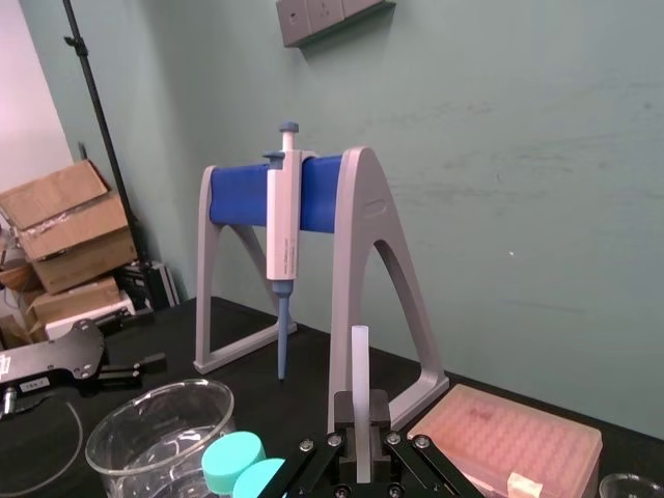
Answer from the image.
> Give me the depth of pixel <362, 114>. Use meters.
About 0.793 meters from the camera.
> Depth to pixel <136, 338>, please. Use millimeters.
Looks like 708 millimeters.
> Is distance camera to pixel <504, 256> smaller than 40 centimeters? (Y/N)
N
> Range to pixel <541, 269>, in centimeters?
Maybe 64.3 centimeters.
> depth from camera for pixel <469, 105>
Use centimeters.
It's about 64.4 centimeters away.
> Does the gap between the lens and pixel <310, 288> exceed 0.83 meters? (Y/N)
Y
